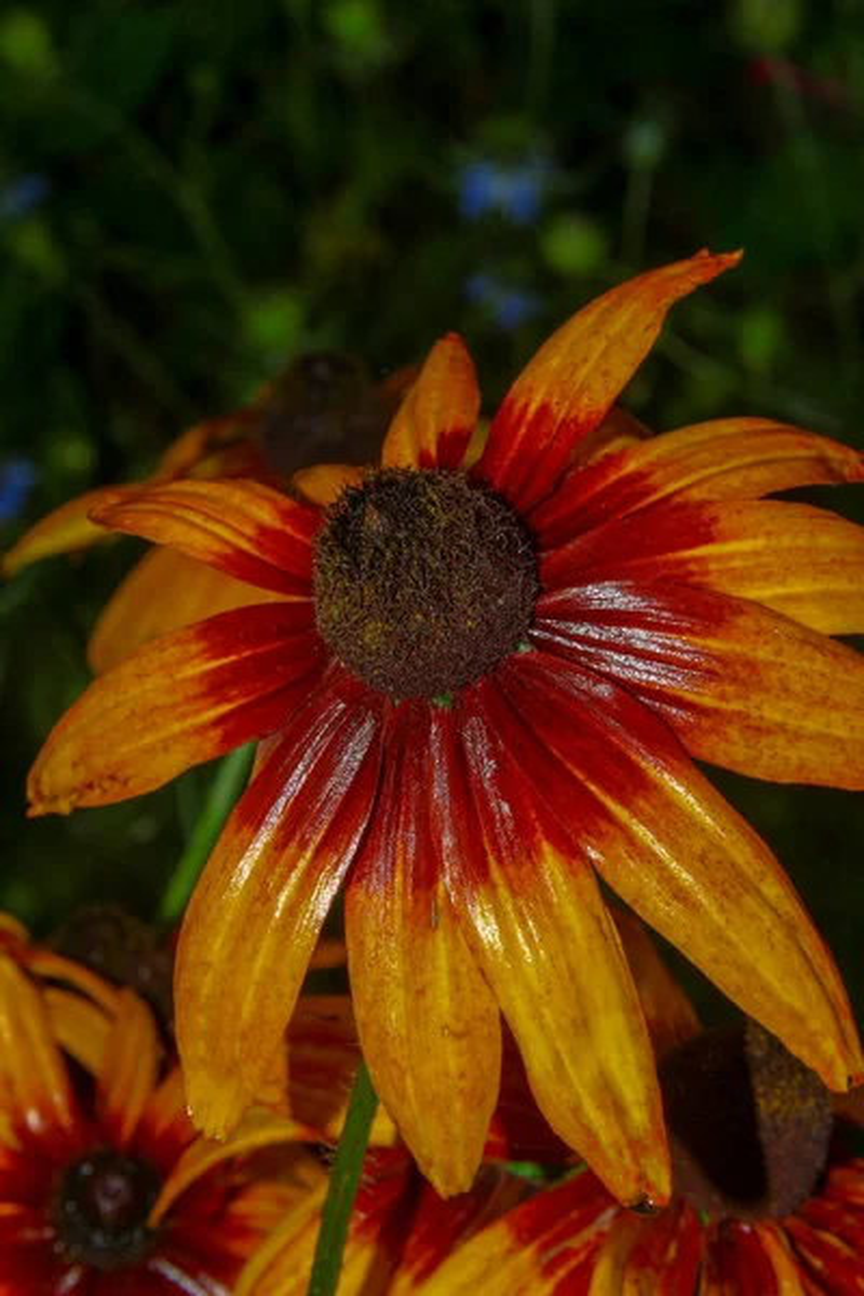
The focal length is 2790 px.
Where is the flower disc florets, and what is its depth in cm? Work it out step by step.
Pixel: (422, 582)
Edges: (420, 696), (424, 471)
Size in pixels = sqrt((424 - 420)**2 + (696 - 471)**2) = 225 px
Real size ~ 1.9 cm
Distance from the camera = focal length * real size / size in pixels = 2790 * 1.9 / 225 = 23.6 cm
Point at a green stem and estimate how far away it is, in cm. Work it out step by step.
Pixel: (206, 832)
Edges: (163, 923), (249, 744)
Size in pixels = sqrt((249 - 163)**2 + (923 - 744)**2) = 199 px
Real size ~ 2.2 cm
Distance from the camera = focal length * real size / size in pixels = 2790 * 2.2 / 199 = 30.8 cm
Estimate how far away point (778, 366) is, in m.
0.489
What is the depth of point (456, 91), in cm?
52.6
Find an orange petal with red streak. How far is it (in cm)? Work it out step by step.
Pixel: (547, 949)
Edges: (452, 711), (646, 1199)
Size in pixels = sqrt((646 - 452)**2 + (1199 - 711)**2) = 525 px
Real size ~ 4.3 cm
Distance from the camera = focal length * real size / size in pixels = 2790 * 4.3 / 525 = 22.9 cm
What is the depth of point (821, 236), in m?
0.490
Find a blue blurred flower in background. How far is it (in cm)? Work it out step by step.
Pixel: (504, 189)
Edges: (459, 195), (547, 182)
Size in pixels = sqrt((547 - 459)**2 + (195 - 182)**2) = 89 px
Real size ~ 1.6 cm
Distance from the camera = focal length * real size / size in pixels = 2790 * 1.6 / 89 = 50.2 cm
